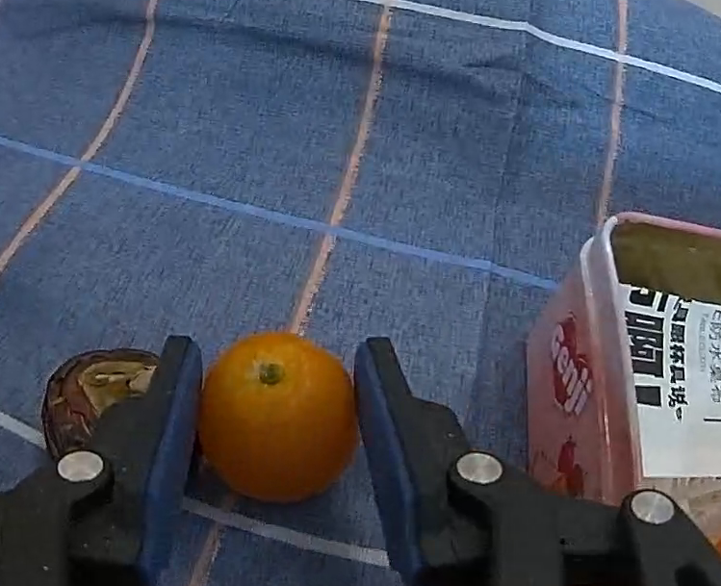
Operator: Which one is more distant from the lens: the point at (551, 221) or the point at (162, 527)?
(A) the point at (162, 527) (B) the point at (551, 221)
Robot: B
Operator: The point at (114, 251) or the point at (394, 434): which one is farther away from the camera?
(A) the point at (394, 434) (B) the point at (114, 251)
Robot: B
Operator: What is the direct line distance between the point at (406, 114) and the point at (394, 434)?
(A) 133mm (B) 195mm
Robot: A
Operator: What is the distance between the camera and the point at (186, 241)?
(A) 268mm (B) 69mm (C) 108mm (D) 170mm
Robot: D
Operator: Report the point-to-point distance between the point at (551, 221) and the point at (114, 251).
(A) 140mm (B) 89mm
Robot: A
Operator: What's the z-distance of the point at (118, 467) from the camera?
(A) 158mm (B) 79mm (C) 19mm (D) 39mm
Robot: B
